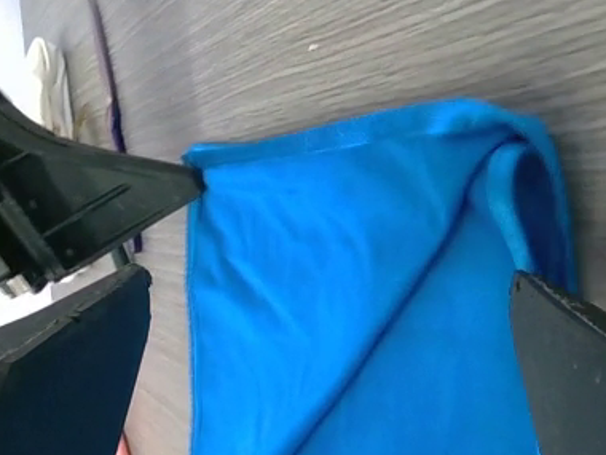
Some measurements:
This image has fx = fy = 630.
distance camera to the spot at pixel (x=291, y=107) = 25.7 cm
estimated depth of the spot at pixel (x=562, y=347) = 11.4 cm
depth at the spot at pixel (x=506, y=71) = 16.0 cm
